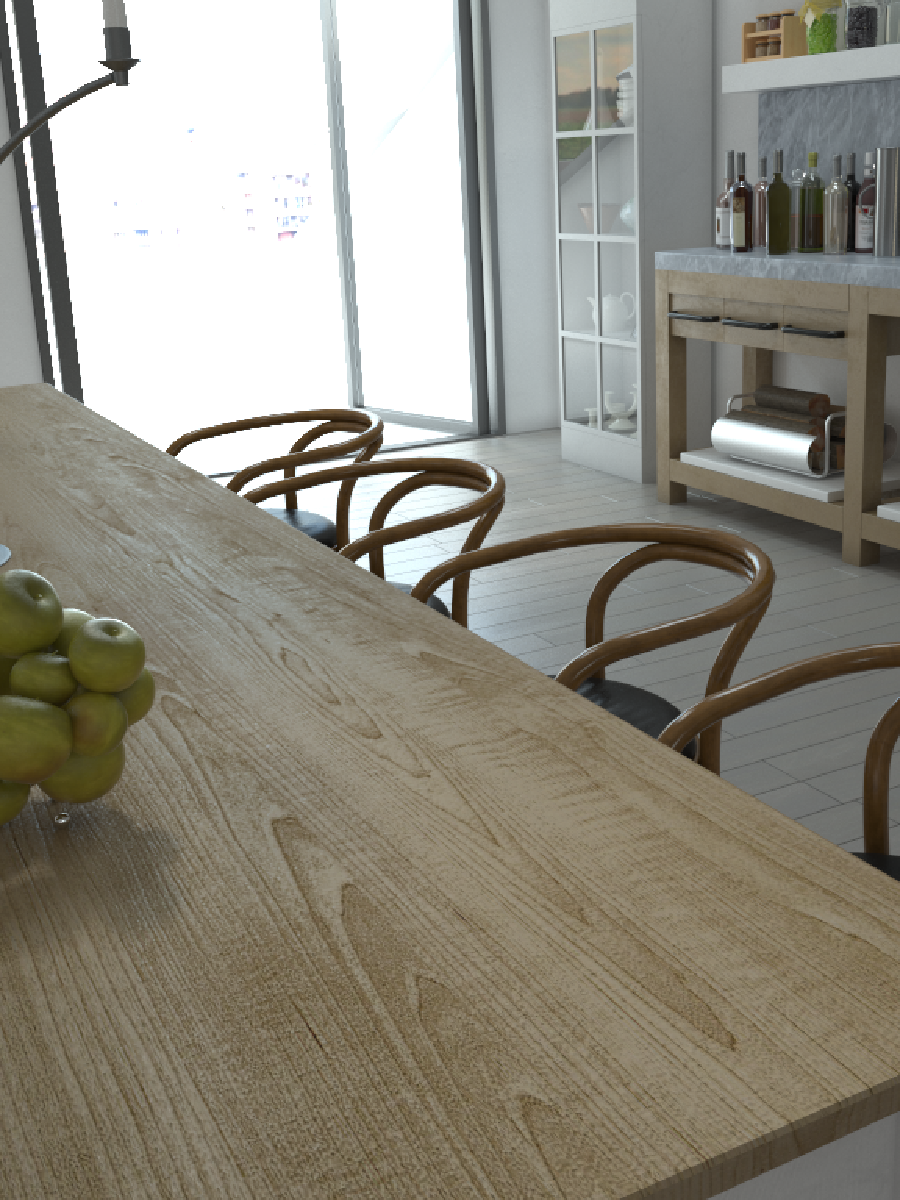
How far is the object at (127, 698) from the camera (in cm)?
117.7
